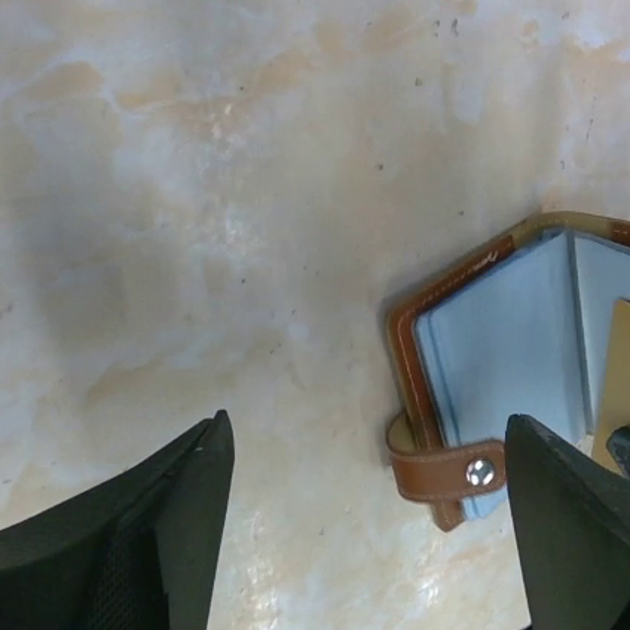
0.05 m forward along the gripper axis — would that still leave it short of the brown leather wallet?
no
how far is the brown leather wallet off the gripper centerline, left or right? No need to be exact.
0.02 m right
